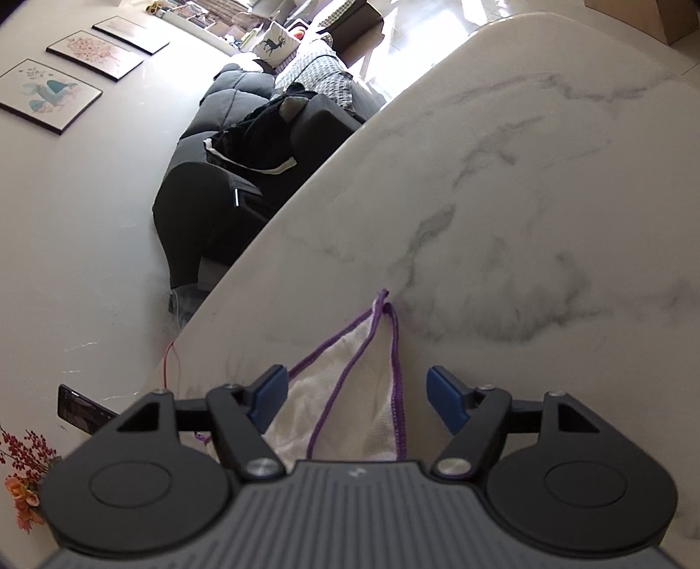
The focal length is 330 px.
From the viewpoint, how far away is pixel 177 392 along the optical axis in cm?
44.0

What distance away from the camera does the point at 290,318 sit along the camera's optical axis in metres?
0.272

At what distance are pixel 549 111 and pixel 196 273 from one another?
46.00 inches

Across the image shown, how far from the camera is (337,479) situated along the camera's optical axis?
0.051m

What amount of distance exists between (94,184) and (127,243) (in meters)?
0.342

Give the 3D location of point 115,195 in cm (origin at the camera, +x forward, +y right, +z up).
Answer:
(104.1, -103.1, 40.9)

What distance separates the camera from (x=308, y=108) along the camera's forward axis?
0.937 metres

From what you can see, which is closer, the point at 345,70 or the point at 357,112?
the point at 357,112

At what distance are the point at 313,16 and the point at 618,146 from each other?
12.972ft

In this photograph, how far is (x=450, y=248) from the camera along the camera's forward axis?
0.594ft

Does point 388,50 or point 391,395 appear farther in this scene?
point 388,50

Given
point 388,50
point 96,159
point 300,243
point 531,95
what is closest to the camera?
point 531,95

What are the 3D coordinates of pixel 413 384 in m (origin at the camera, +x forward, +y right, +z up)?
(0.171, 0.029, -0.050)

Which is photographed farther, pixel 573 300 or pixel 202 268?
pixel 202 268

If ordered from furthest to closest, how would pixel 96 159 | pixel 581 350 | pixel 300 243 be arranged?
1. pixel 96 159
2. pixel 300 243
3. pixel 581 350

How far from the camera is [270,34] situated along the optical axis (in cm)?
212.0

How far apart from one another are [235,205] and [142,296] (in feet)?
1.796

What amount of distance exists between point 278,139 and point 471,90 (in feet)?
2.998

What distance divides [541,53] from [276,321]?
31.5 centimetres

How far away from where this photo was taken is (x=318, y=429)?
204 mm

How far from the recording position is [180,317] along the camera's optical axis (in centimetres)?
87.3

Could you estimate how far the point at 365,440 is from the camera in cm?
17.2

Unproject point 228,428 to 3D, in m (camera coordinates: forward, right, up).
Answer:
(0.069, -0.032, -0.033)
